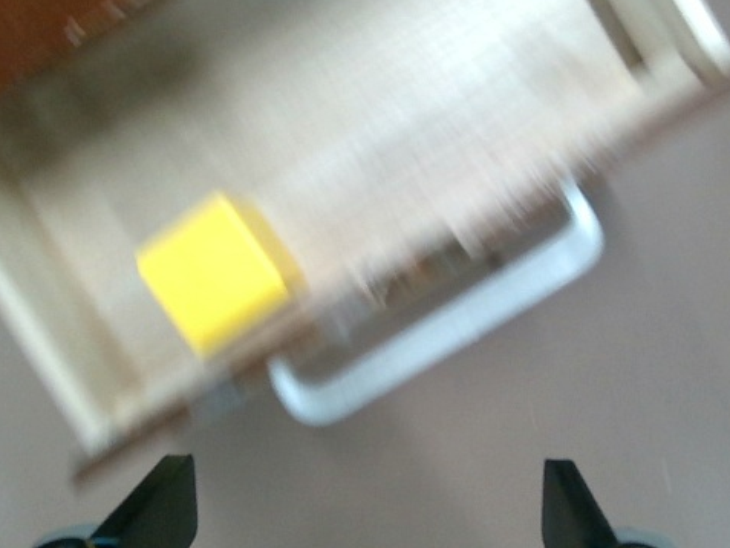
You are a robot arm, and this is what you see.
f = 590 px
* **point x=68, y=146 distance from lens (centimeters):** 31.9
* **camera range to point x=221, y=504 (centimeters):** 44.7
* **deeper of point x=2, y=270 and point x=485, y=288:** point x=485, y=288
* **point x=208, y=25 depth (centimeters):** 30.9
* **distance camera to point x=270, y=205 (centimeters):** 31.1
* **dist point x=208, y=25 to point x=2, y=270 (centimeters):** 15.4
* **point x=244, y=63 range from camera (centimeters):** 30.8
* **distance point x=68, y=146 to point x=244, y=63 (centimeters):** 10.2
